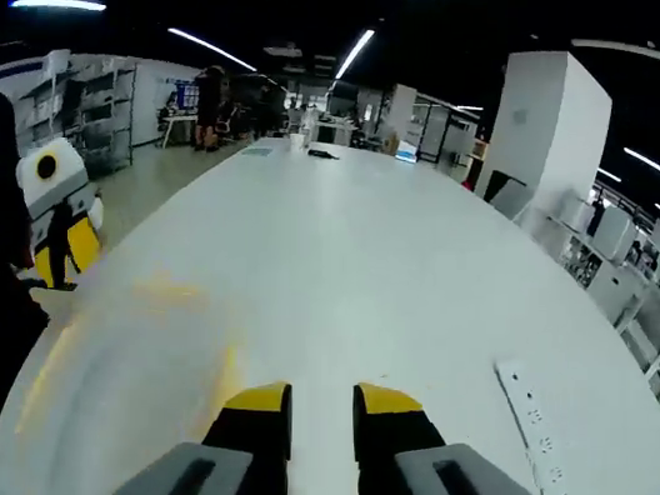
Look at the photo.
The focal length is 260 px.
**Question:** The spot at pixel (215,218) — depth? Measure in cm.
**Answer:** Roughly 34.9cm.

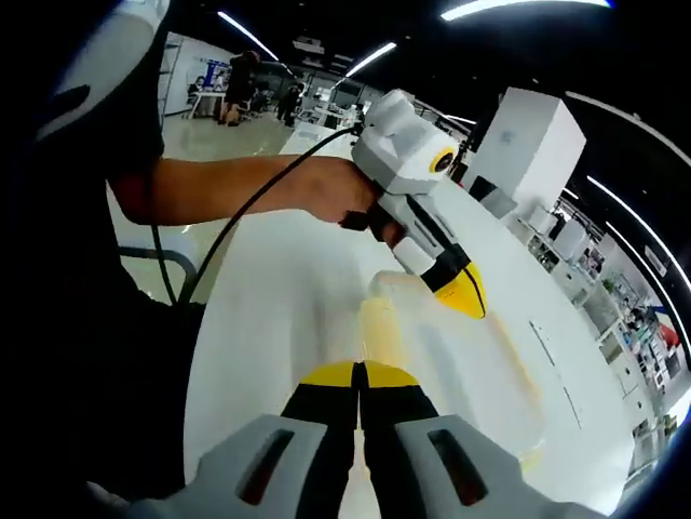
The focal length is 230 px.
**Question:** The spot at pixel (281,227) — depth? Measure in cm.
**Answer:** Roughly 33.6cm.

